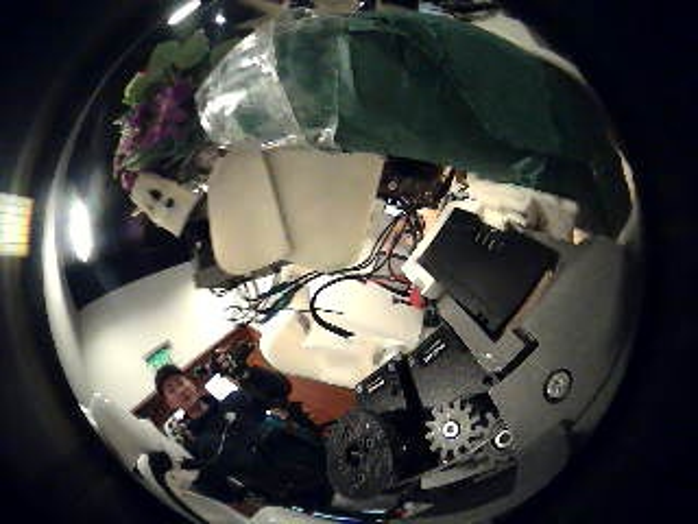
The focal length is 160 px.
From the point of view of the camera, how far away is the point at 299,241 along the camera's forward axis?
0.312 feet

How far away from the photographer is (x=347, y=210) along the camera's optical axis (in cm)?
9.8

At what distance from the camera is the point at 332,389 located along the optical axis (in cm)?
145.3

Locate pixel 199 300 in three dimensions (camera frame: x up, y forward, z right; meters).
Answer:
(-0.526, 1.614, -1.817)

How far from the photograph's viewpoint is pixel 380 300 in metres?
2.15

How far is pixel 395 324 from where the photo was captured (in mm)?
2003

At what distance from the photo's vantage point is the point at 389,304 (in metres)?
2.13

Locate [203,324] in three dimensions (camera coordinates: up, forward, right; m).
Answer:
(-0.715, 1.367, -1.522)

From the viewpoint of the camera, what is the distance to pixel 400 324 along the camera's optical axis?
6.596 ft

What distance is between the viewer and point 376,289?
7.292 ft

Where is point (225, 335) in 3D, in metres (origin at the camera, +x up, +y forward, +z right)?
(-0.807, 1.400, -1.244)

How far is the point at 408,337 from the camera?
6.327 ft
